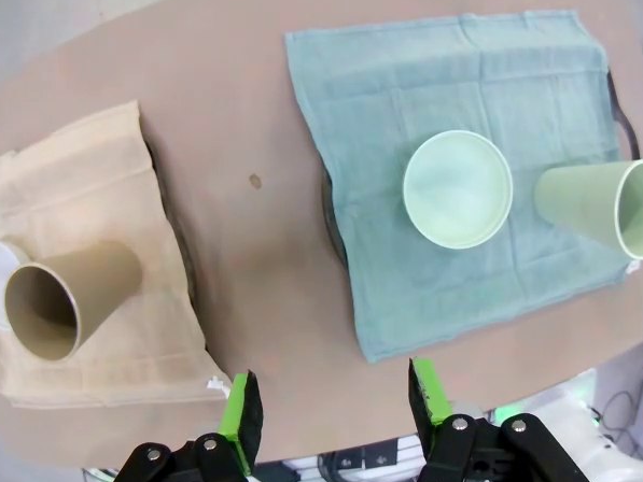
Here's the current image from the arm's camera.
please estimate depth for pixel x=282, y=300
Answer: Estimated at 17.0 in.
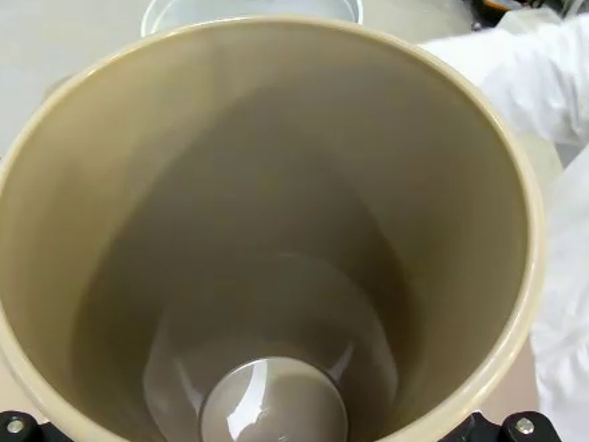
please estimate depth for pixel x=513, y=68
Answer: Estimated at 17.4 in.
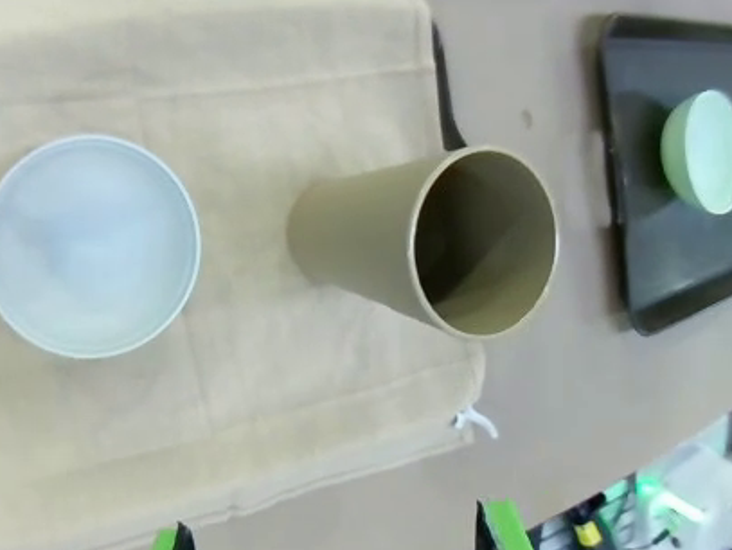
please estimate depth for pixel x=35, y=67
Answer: Estimated at 12.5 in.
